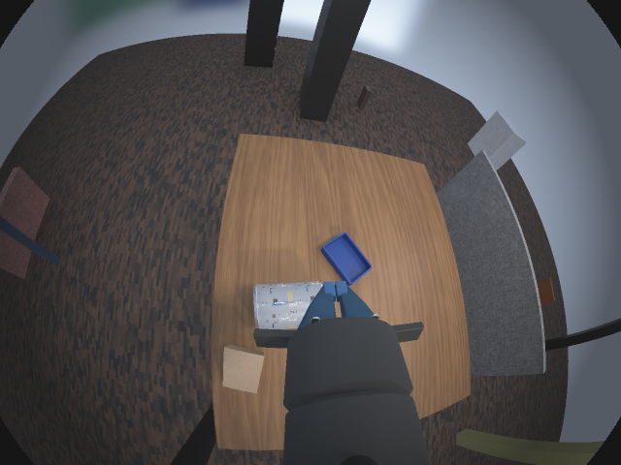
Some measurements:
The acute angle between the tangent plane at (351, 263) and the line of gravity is 90°.
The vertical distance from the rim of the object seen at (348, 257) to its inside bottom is 1.5 centimeters.
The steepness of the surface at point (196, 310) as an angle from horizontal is 0°.
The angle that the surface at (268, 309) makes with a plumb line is 79°.
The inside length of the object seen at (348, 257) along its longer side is 8.5 centimeters.
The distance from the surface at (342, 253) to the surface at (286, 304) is 17.6 centimeters.
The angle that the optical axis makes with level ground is 62°.
